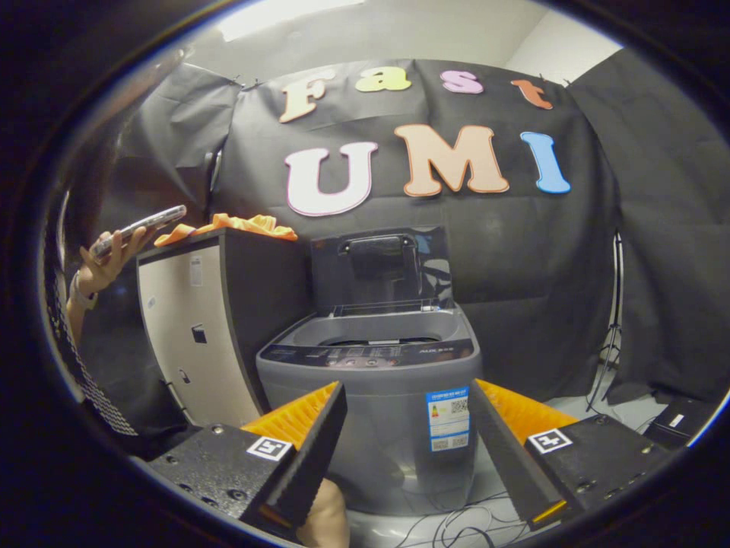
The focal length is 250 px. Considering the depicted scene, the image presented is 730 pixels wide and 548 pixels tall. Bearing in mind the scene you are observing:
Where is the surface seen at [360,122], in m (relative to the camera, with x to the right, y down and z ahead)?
(-0.045, -0.600, 0.720)

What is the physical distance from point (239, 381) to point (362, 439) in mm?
246

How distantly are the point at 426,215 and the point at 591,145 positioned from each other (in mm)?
936

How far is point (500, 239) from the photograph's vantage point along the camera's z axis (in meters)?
0.660

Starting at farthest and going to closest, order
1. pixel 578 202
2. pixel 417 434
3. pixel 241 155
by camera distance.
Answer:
pixel 241 155 > pixel 578 202 > pixel 417 434

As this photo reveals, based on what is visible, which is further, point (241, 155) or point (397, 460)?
point (241, 155)

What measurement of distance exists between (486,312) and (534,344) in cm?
25.3

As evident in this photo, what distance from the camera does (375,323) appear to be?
0.582 meters

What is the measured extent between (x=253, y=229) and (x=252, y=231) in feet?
0.145

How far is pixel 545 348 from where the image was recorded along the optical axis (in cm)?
67.6

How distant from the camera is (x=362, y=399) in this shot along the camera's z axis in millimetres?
319

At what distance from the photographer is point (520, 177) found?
0.647m

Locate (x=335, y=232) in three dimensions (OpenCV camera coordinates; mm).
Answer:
(-86, -134, 698)

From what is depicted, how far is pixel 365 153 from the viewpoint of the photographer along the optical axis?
711 millimetres

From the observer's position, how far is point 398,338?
0.567 meters

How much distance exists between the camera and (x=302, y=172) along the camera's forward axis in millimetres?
736

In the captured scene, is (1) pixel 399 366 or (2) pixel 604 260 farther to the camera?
(2) pixel 604 260
